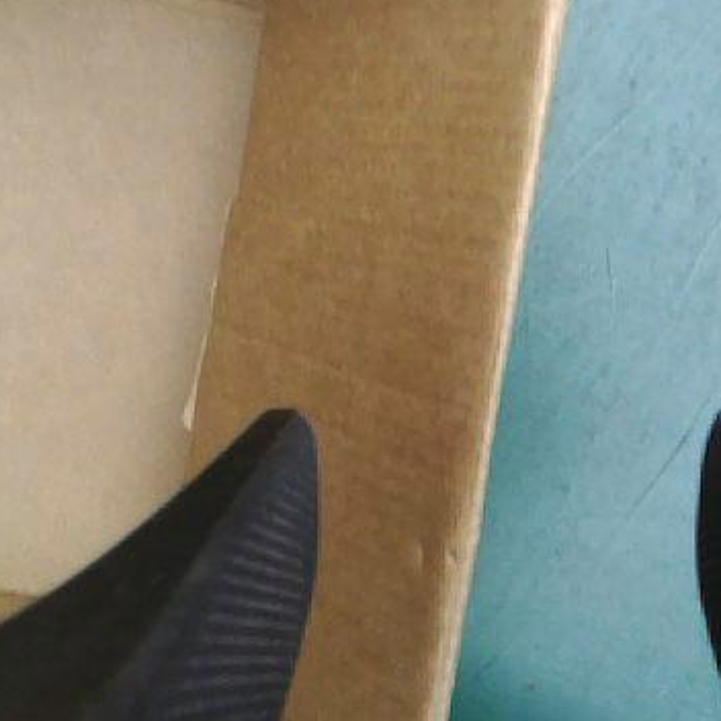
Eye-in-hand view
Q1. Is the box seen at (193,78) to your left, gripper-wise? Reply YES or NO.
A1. YES.

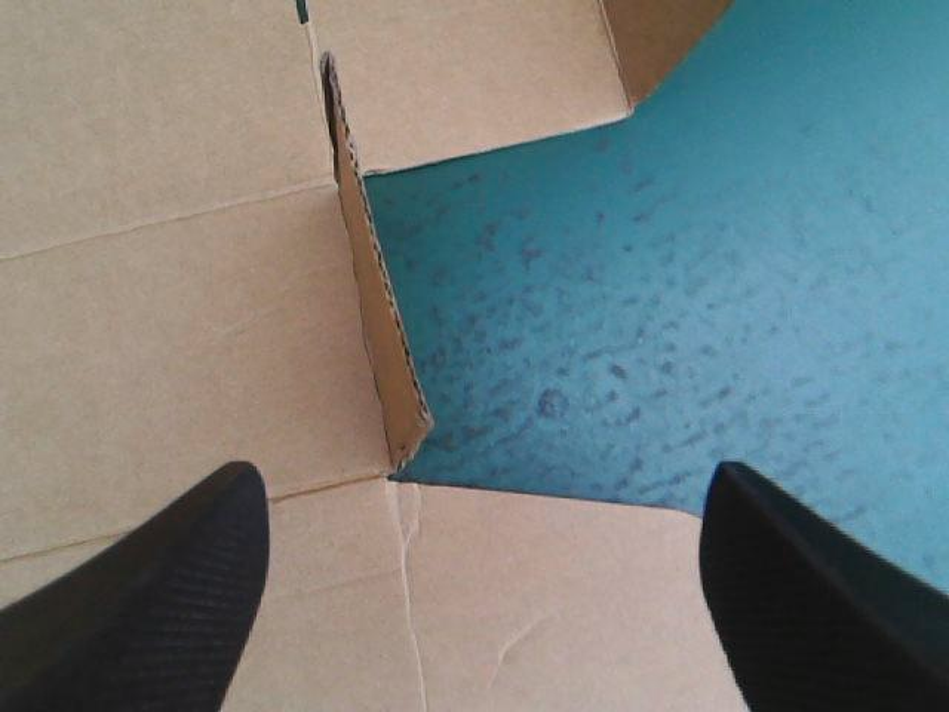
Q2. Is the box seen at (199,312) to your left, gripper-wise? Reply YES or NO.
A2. YES.

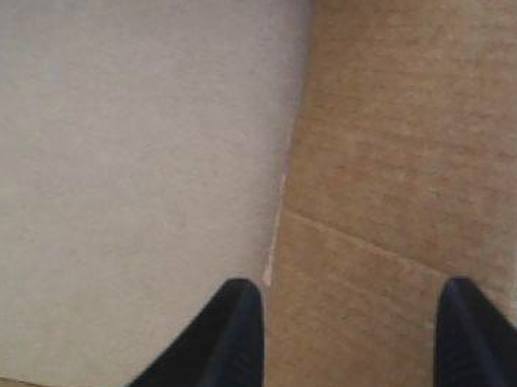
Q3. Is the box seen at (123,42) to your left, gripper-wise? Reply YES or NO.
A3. YES.

